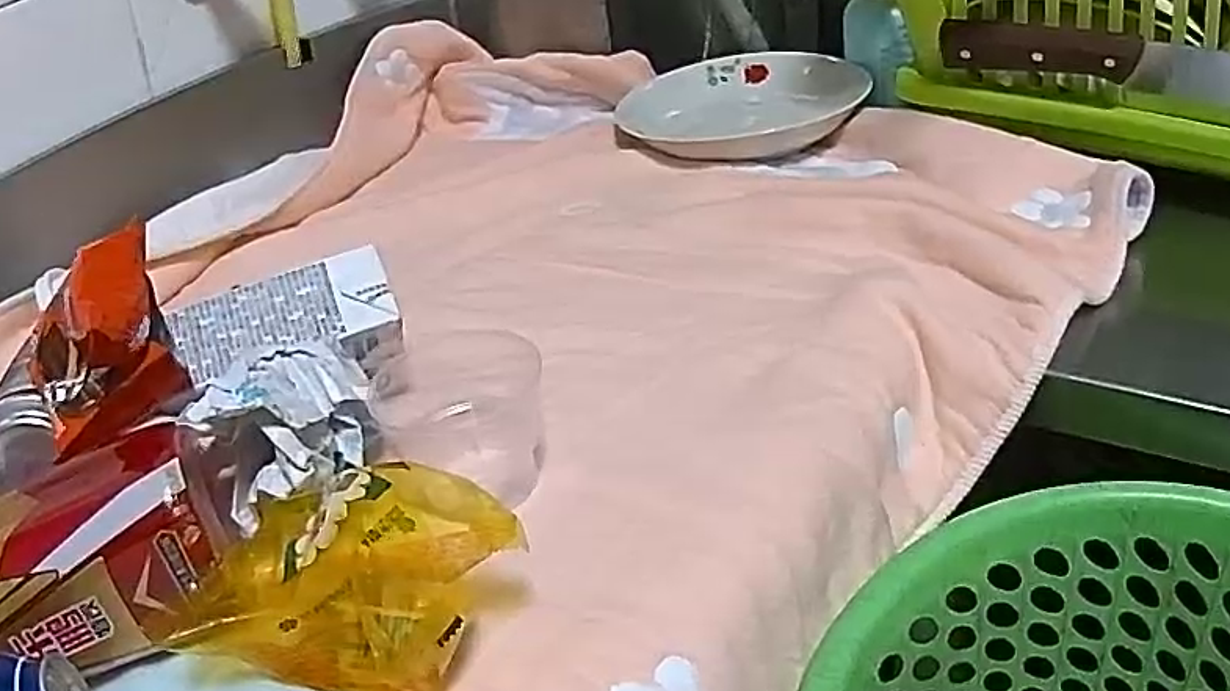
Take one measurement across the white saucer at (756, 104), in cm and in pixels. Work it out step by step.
Real span ≈ 18.0 cm
Edge pixels: (614, 115), (865, 99)
Apparent span = sqrt((865 - 614)^2 + (115 - 99)^2) = 252 px
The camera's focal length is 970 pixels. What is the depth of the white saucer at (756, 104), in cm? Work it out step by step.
Distance from the camera = focal length * real span / apparent span = 970 * 18.0 / 252 = 69.3 cm
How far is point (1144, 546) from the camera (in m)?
0.386
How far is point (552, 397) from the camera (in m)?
0.401
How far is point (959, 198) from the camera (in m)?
0.508
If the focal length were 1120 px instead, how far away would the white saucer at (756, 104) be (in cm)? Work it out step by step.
Distance from the camera = focal length * real span / apparent span = 1120 * 18.0 / 252 = 80.0 cm
